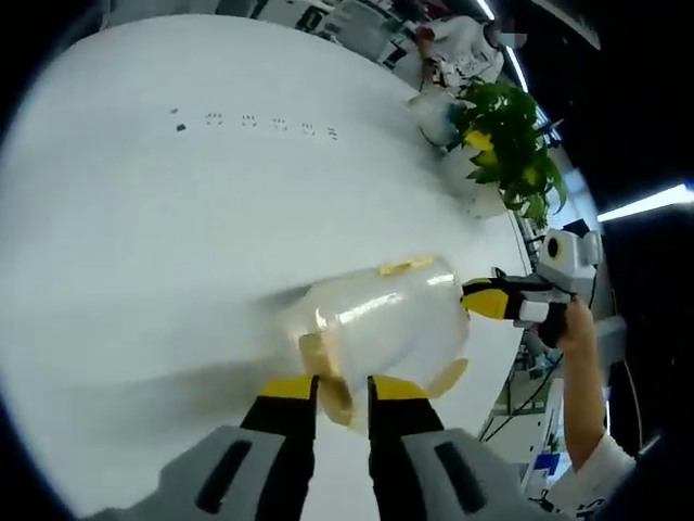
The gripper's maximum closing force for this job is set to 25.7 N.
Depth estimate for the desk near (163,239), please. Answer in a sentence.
Relative to the camera, the desk near (163,239) sits at a depth of 139mm.
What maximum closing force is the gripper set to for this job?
The maximum closing force is set to 25.7 N.
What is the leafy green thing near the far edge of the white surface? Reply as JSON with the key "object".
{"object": "plant"}
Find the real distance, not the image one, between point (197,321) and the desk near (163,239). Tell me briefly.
Straight-line distance, point (197,321) to the desk near (163,239): 72mm.
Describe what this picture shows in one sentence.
A gripper with yellow-tipped fingers reaches toward a clear container with yellow clips on a white table, while a person holds a second gripper at the container's other side.
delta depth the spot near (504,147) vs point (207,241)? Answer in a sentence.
How much farther the spot near (504,147) is than point (207,241) from the camera: 164mm.
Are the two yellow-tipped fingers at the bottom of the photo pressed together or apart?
The two fingers are apart, with a gap between them.
